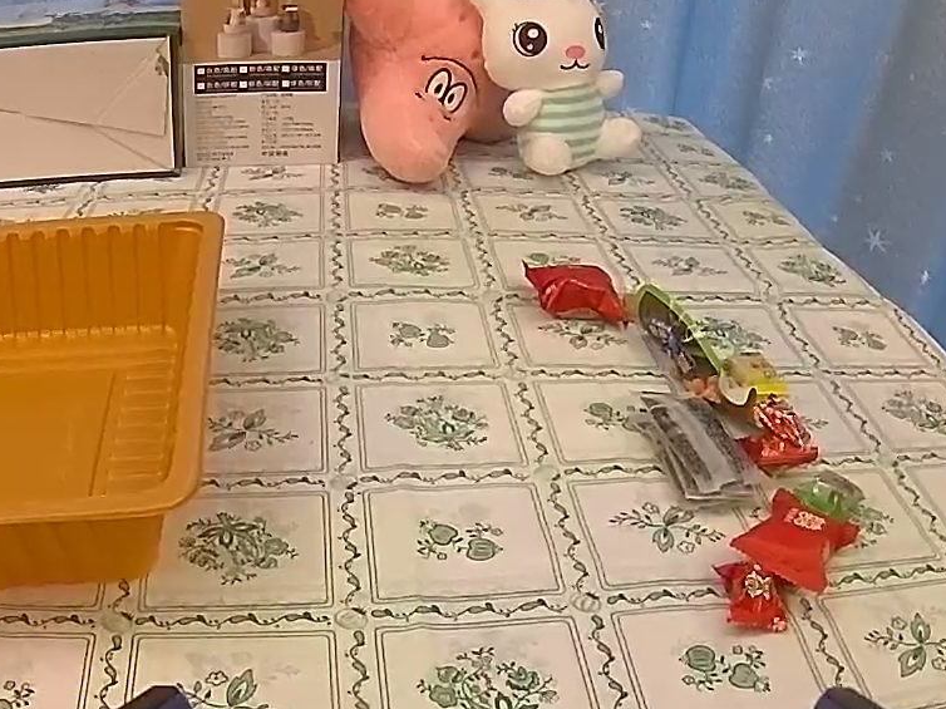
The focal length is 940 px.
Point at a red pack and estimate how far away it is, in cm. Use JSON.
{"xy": [566, 289], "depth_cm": 57.2}
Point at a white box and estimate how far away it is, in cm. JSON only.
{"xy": [37, 90], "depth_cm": 64.4}
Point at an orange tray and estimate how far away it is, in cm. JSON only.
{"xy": [1, 414], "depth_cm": 46.1}
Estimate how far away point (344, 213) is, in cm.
67.7
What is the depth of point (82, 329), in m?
0.527
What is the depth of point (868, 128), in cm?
100.1
